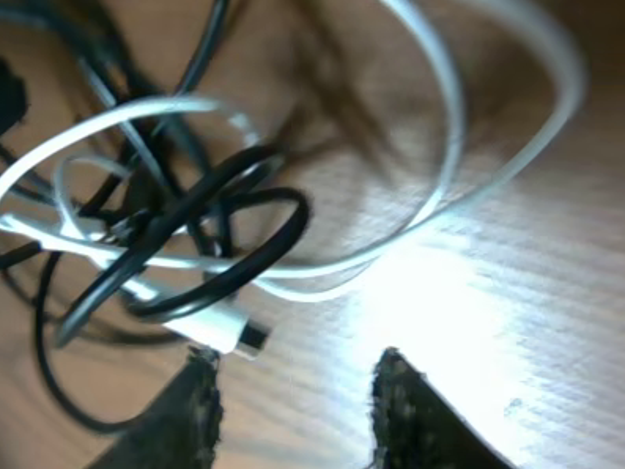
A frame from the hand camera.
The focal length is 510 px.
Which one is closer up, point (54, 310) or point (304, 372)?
Point (304, 372).

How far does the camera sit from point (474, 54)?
0.13 m.

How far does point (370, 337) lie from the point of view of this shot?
0.17 m.

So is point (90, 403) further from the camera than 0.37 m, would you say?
No.

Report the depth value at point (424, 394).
0.08 m.

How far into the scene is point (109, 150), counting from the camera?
0.19 m.

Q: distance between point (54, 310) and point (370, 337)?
0.16 m.

